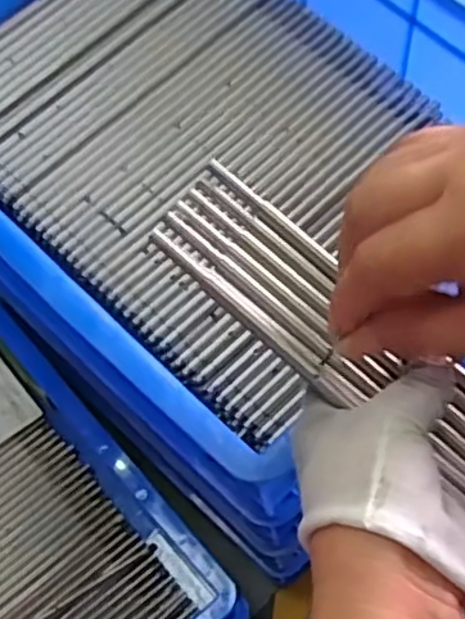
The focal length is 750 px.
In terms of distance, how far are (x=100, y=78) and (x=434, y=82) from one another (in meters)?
0.225

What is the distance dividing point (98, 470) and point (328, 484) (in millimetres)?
427

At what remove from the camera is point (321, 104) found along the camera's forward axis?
53.4 cm

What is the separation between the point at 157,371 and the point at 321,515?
14.1cm

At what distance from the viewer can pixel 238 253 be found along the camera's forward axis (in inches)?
12.87

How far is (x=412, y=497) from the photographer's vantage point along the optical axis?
0.255m

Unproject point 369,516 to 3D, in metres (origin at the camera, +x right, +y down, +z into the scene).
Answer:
(0.047, 0.072, 0.247)

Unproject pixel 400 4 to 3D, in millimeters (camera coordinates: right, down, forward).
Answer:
(107, -187, 505)

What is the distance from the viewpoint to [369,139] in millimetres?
519

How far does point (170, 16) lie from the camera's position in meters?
0.574

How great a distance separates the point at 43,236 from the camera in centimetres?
50.7

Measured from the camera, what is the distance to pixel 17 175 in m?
0.522

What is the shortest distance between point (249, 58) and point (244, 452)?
12.26 inches

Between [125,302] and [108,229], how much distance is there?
0.053 metres

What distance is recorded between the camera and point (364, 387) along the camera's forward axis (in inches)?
12.33

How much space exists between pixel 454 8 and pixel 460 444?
28.5 cm

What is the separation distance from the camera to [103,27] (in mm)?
572

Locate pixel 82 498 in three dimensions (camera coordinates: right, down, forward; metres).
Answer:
(-0.131, 0.168, 0.647)
